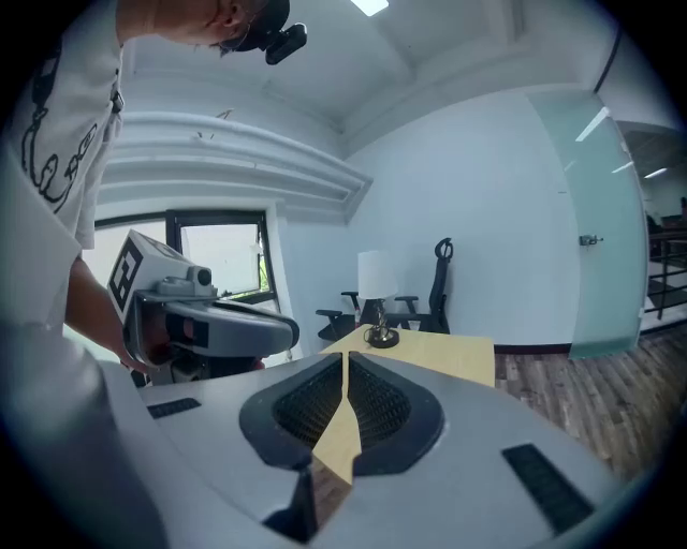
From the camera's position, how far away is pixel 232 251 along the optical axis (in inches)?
56.75

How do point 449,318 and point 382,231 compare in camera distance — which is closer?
point 449,318

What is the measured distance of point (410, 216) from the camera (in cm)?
148.2

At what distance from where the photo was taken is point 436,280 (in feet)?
3.804

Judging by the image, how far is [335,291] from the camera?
1.850 metres

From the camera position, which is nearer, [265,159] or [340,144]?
[265,159]

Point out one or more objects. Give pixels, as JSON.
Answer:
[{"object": "window", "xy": [215, 257]}]

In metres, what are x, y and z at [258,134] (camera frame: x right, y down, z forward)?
(-0.561, -0.892, 0.786)

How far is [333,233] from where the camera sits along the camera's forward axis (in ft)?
6.158

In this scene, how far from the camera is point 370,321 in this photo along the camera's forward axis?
4.307ft

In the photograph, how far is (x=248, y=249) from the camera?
5.151 ft

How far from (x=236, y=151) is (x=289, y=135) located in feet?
2.681

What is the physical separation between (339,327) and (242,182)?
1.631 meters

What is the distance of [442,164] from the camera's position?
1176mm

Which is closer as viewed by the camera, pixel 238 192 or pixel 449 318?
pixel 238 192

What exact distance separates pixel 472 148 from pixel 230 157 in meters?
1.942

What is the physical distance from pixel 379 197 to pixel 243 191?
135.4 centimetres

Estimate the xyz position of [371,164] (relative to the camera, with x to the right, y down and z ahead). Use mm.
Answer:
(310, -1245, 1662)
